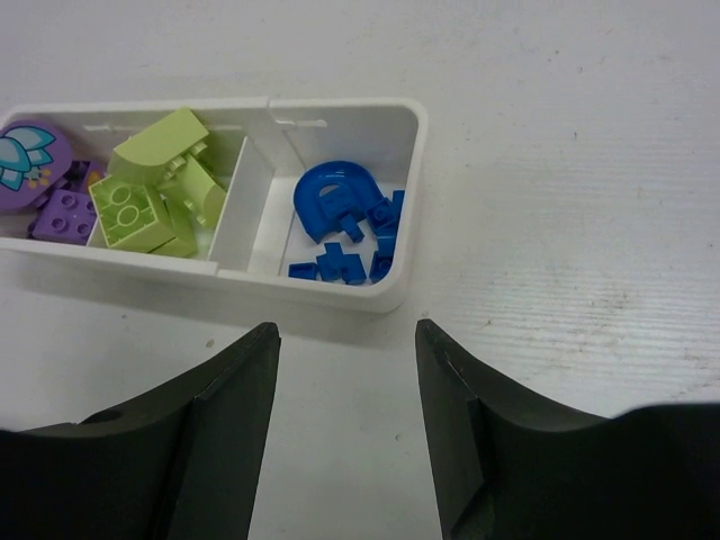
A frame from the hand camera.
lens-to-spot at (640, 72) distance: 0.245 metres.
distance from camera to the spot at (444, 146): 0.263 metres.
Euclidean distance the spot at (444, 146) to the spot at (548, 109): 0.061 metres.
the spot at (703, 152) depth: 0.222 metres.
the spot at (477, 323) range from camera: 0.226 metres.
